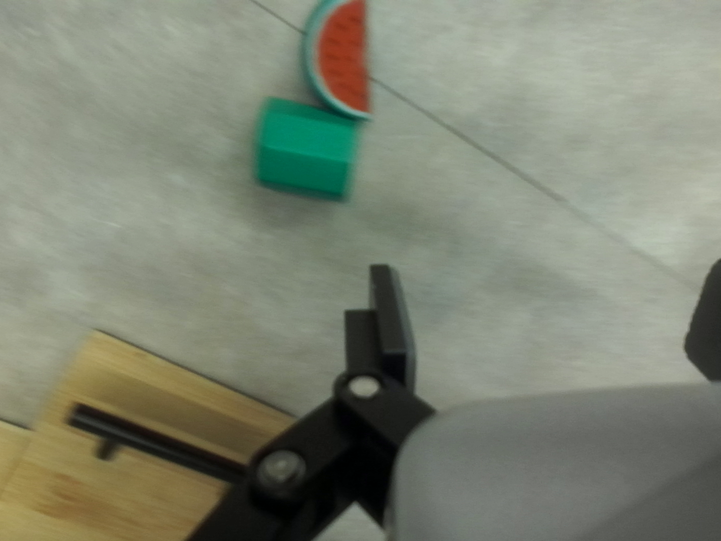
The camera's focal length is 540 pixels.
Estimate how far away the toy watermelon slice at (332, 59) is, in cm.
21.2
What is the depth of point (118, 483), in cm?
32.4
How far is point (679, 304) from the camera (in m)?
0.31
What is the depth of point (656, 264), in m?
0.29
